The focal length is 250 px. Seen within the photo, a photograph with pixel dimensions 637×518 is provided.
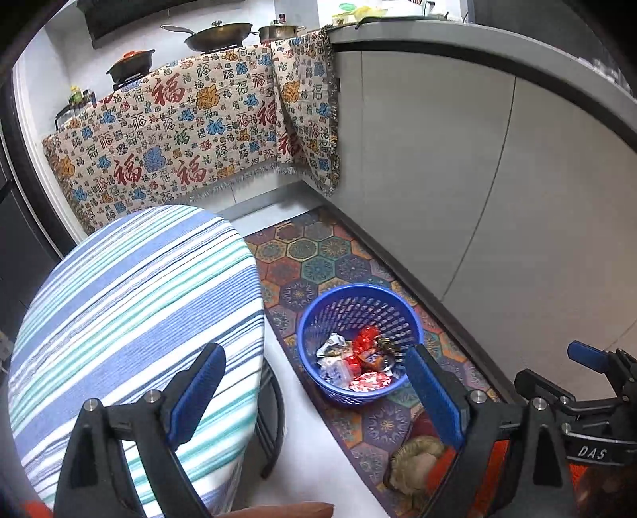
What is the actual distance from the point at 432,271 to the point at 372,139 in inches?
15.81

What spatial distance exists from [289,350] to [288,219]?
625 millimetres

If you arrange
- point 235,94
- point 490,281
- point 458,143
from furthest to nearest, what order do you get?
point 235,94 → point 490,281 → point 458,143

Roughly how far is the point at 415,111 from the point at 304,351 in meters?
0.555

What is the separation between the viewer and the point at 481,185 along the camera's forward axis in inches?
14.51

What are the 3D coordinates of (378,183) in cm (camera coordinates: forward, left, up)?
(66.3, -19.1, 26.3)

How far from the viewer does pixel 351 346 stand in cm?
62.1

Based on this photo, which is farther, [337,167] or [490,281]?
[337,167]

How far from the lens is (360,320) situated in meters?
0.604

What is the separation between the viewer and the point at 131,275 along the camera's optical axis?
313mm

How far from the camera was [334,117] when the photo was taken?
65.7cm

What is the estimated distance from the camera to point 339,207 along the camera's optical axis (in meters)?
0.944

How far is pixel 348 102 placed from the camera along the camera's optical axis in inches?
22.73

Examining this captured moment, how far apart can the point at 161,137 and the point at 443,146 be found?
34.79 inches

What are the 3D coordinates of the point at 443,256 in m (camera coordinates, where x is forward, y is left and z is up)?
(0.558, -0.330, 0.043)

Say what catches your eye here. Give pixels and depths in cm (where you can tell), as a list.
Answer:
- patterned cloth (179, 131): 67.7 cm
- blue striped cloth (131, 310): 26.6 cm
- blue mesh basket (360, 297)

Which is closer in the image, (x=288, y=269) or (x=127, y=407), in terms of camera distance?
(x=127, y=407)

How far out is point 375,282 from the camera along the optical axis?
2.717 ft
